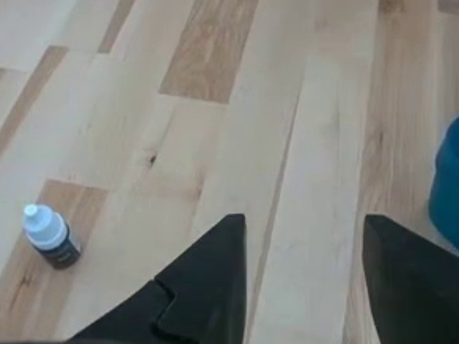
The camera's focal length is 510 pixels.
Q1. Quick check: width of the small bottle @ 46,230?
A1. 2 cm.

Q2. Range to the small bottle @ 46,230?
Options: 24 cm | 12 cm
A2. 24 cm

